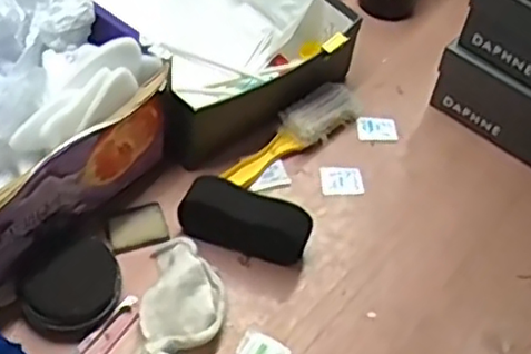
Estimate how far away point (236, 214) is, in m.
0.74
